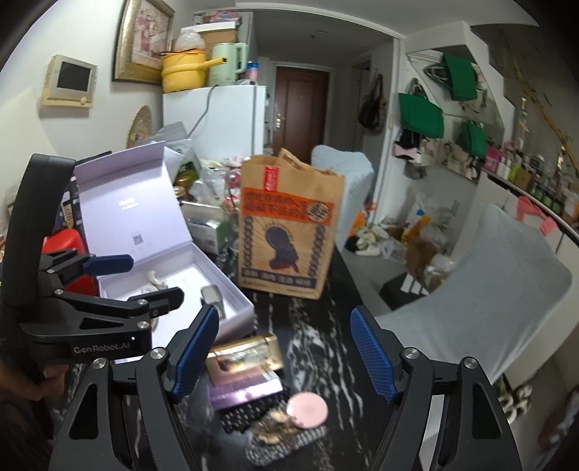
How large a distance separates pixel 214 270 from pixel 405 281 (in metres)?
1.378

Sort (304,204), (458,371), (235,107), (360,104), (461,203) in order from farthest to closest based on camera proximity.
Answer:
(360,104) → (461,203) → (235,107) → (304,204) → (458,371)

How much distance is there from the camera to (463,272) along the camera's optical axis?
0.577 m

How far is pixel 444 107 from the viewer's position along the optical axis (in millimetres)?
1408

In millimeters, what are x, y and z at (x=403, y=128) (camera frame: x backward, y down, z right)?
(-1481, -999, 988)

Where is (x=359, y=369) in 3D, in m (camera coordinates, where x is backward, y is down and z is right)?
(-0.290, 0.185, 0.113)

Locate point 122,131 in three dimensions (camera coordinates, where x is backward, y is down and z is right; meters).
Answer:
(-0.635, -0.472, -0.660)

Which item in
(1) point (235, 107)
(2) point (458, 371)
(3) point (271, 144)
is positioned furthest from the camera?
(3) point (271, 144)

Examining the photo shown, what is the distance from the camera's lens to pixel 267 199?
32.5cm

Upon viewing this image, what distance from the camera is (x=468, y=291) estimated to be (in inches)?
21.21

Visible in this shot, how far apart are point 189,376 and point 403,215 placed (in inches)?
90.52

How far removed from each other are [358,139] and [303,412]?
3.122 meters

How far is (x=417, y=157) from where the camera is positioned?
1546 millimetres

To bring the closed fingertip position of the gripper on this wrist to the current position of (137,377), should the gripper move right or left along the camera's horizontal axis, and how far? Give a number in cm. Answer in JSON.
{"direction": "left", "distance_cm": 5.4}

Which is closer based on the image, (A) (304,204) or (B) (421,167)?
(A) (304,204)

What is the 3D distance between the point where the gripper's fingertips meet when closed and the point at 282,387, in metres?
0.190

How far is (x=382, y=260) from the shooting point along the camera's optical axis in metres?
1.790

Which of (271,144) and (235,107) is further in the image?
(271,144)

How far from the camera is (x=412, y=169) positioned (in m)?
1.702

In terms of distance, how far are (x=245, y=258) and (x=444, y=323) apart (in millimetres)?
683

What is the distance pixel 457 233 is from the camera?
160.1 centimetres

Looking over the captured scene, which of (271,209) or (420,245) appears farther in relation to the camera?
(420,245)

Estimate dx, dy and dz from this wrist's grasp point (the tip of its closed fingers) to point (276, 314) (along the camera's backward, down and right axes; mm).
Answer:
(-248, 80, -16)

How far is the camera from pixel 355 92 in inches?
98.15

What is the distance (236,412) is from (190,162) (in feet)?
2.184

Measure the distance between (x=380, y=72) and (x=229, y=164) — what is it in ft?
6.346

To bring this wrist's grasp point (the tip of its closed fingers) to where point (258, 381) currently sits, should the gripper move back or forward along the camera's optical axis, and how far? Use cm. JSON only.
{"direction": "forward", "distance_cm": 10.8}
